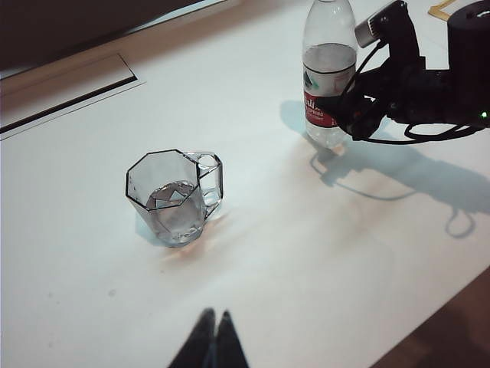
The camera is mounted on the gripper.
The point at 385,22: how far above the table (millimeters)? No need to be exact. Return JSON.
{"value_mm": 203}
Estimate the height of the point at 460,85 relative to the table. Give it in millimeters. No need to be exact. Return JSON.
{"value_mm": 178}
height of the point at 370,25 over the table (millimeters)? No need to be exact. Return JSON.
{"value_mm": 199}
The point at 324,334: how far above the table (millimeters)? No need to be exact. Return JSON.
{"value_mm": 0}
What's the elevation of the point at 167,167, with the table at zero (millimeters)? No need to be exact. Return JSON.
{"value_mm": 80}
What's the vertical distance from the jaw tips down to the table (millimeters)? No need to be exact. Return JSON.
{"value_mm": 306}
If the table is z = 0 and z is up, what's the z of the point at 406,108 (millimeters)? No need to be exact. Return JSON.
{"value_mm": 131}
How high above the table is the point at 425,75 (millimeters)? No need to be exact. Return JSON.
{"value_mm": 161}
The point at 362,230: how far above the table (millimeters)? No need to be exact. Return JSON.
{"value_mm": 0}
